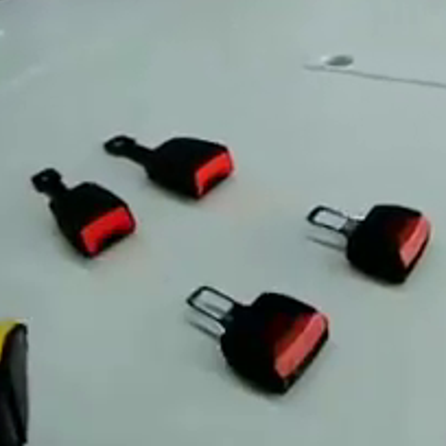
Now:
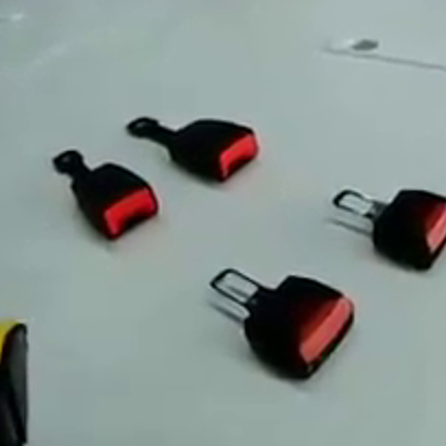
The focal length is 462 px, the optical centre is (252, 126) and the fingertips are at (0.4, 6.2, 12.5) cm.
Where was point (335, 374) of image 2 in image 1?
[311, 389]
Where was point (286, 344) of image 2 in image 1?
[262, 360]
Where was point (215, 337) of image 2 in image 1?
[192, 353]
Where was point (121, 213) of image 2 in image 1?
[99, 231]
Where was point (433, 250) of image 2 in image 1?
[407, 264]
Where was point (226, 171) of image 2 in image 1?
[201, 189]
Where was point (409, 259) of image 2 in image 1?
[384, 273]
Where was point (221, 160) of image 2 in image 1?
[197, 178]
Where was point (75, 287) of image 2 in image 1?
[54, 305]
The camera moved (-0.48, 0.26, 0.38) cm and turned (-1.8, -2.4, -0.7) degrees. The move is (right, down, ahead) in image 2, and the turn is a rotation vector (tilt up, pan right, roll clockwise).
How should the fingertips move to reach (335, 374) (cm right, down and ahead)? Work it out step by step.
Match in image 1: (311, 389)
Lens distortion: too large to triangulate
Estimated depth ≈ 22.4 cm
Right of the camera ≈ 4.6 cm
Down from the camera ≈ 13.6 cm
From the fingertips = (right, down, depth) - fingertips = (4.6, 13.6, 22.4) - (0.4, 6.2, 12.5) = (4.2, 7.4, 9.9) cm
Between the fingers? no
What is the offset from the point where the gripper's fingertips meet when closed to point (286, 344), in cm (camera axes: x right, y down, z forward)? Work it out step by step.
Match in image 1: (262, 360)
Lens distortion: too large to triangulate
Estimated depth ≈ 22.3 cm
Right of the camera ≈ 1.8 cm
Down from the camera ≈ 11.5 cm
From the fingertips = (right, down, depth) - fingertips = (1.8, 11.5, 22.3) - (0.4, 6.2, 12.5) = (1.4, 5.3, 9.8) cm
Between the fingers? no
